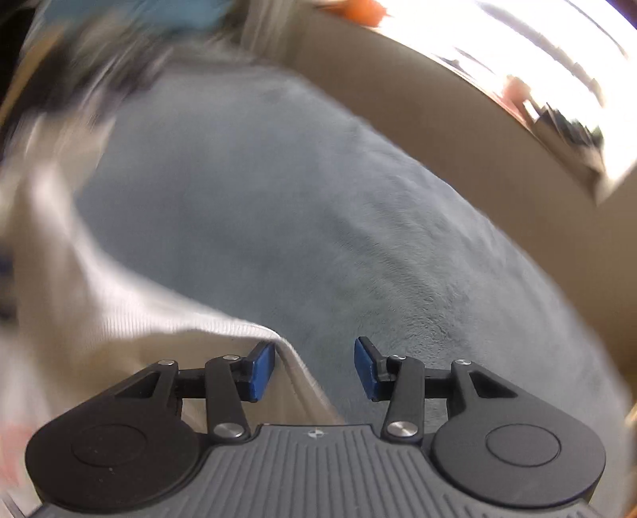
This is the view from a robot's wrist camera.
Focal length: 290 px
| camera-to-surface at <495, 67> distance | 1043 millimetres |
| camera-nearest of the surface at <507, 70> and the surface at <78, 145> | the surface at <78, 145> |
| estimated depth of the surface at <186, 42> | 471 millimetres |
